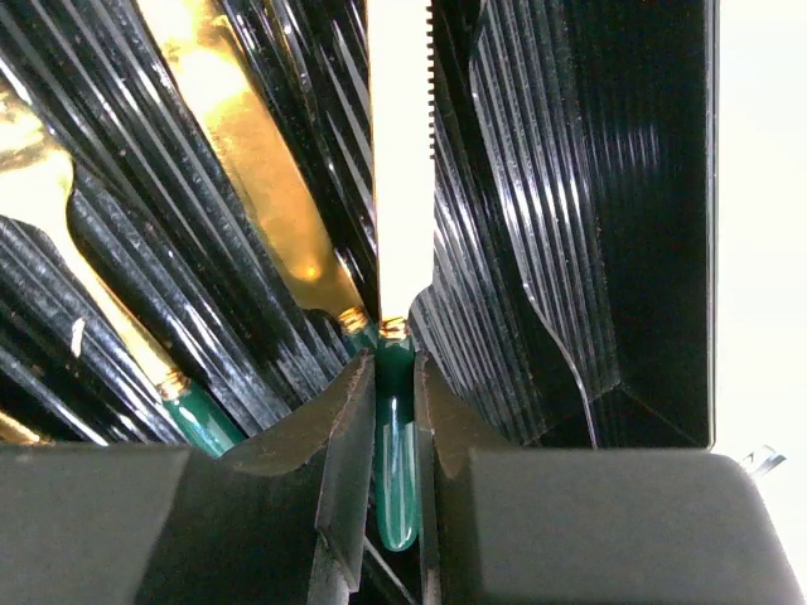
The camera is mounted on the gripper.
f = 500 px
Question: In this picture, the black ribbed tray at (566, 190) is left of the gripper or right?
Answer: That's right.

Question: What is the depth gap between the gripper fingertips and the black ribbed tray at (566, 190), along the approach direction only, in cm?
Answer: 5.5 centimetres along the approach axis.

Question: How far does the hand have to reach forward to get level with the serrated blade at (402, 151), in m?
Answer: 0.021 metres more.

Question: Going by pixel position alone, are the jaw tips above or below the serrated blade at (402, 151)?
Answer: The jaw tips appear below the serrated blade at (402, 151) in the photo.

